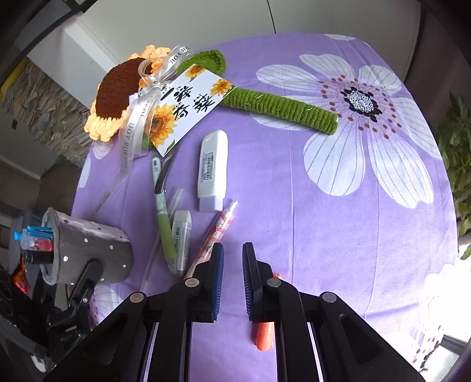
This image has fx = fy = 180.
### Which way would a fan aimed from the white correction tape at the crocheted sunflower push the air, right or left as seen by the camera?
left

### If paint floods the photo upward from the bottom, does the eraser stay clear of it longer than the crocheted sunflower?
no

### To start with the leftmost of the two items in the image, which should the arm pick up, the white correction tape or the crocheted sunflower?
the crocheted sunflower

